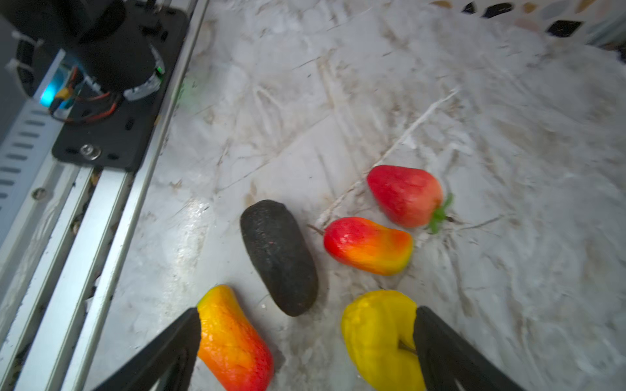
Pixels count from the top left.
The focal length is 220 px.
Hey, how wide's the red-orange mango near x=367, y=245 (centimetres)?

4.1 centimetres.

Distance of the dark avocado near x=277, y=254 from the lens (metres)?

0.170 metres.

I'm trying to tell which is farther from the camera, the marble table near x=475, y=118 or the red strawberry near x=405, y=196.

The marble table.

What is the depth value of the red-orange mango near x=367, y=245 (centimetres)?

19.1 centimetres.

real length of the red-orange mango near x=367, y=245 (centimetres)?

7.8 centimetres.

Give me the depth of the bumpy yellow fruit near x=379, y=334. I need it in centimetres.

15.4 centimetres.

